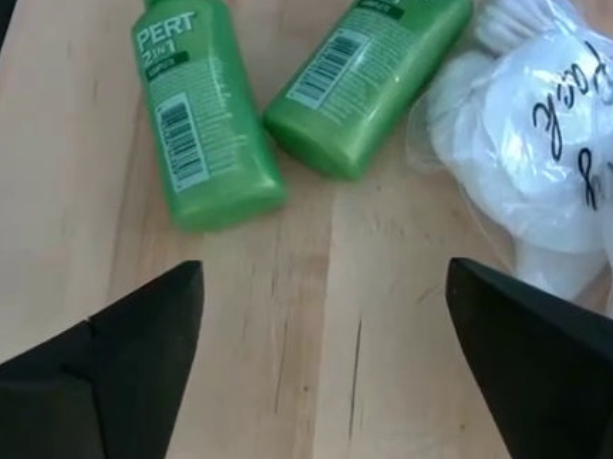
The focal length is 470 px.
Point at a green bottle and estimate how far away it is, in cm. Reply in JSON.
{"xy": [333, 114], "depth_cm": 14.0}
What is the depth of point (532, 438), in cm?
7.7
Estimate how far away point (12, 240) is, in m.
0.163
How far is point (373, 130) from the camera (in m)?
0.142
